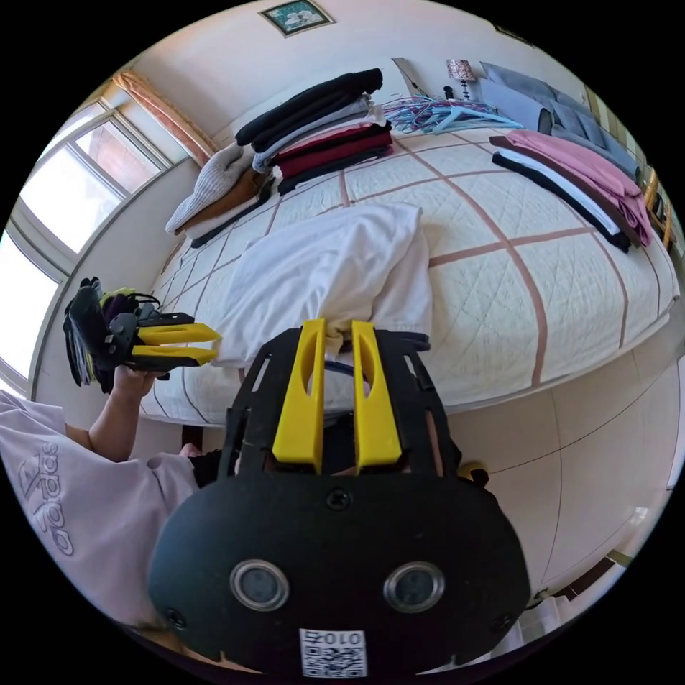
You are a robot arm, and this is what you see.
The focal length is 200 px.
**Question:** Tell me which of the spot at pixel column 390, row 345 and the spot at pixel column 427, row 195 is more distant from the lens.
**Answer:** the spot at pixel column 427, row 195

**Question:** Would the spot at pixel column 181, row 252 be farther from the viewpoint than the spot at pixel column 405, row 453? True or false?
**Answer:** true

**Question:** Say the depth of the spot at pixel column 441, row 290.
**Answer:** 17.3 cm

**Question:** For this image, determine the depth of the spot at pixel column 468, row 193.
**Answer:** 20.4 cm

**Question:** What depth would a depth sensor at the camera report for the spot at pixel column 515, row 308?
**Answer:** 14.3 cm

